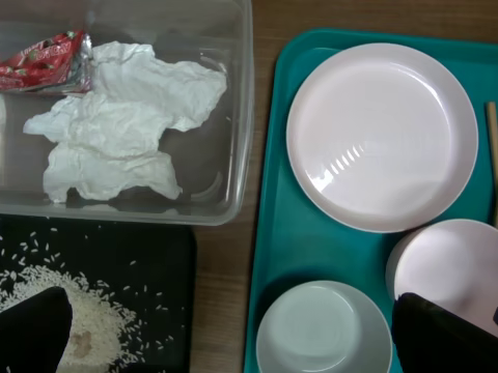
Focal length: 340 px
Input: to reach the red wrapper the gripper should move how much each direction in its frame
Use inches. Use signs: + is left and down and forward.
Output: (7.0, -1.3, 10.4)
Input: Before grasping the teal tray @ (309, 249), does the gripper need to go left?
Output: no
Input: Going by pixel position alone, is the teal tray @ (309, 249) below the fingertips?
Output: no
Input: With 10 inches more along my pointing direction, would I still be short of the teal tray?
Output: no
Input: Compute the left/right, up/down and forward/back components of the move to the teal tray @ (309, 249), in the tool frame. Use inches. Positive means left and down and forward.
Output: (-3.1, 5.4, 8.4)
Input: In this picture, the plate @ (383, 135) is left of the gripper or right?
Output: right
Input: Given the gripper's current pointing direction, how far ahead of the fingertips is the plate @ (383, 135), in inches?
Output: 10.4
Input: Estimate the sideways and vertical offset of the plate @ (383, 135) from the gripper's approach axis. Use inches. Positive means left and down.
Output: (-6.1, 1.3)
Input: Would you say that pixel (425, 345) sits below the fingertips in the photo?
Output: yes
